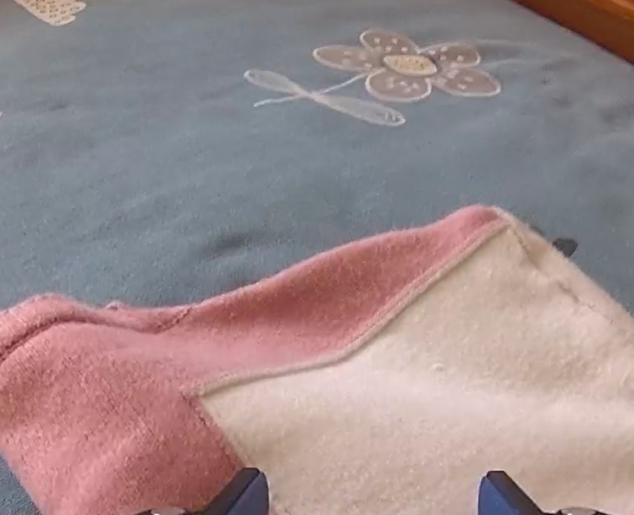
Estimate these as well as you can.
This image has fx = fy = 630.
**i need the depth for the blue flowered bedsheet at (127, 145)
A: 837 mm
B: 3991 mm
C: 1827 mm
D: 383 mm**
D

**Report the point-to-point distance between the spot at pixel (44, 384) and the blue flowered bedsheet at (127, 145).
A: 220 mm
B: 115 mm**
A

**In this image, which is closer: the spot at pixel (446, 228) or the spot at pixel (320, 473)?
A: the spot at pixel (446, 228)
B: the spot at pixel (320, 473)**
B

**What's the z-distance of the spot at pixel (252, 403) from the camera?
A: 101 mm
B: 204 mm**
B

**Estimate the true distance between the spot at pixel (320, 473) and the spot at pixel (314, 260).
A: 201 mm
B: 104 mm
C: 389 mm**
B

